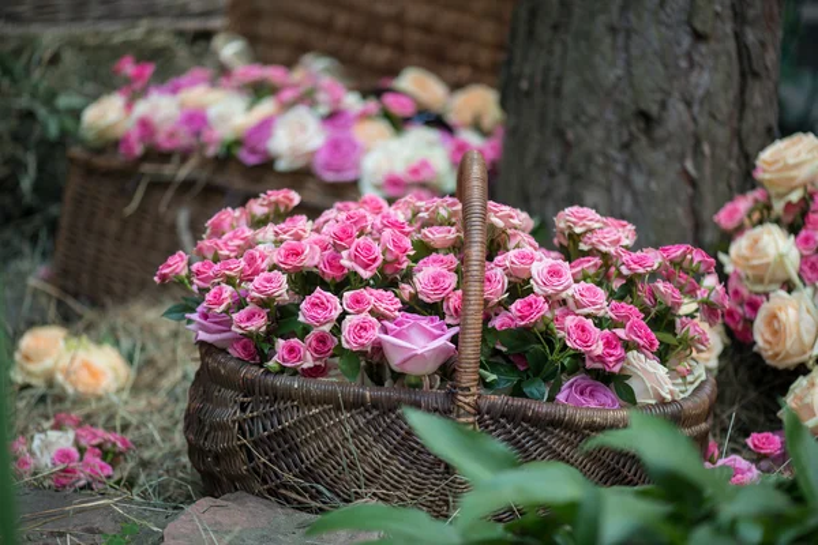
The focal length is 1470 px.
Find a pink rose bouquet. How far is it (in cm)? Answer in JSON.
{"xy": [417, 300], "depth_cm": 138.2}
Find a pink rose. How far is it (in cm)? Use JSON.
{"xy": [417, 344], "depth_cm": 131.0}
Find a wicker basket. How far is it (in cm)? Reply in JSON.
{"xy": [372, 425], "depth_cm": 132.0}
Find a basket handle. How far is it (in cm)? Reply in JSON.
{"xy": [471, 284], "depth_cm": 127.6}
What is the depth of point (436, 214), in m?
1.453
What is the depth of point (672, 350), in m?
1.421
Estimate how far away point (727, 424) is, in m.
1.762
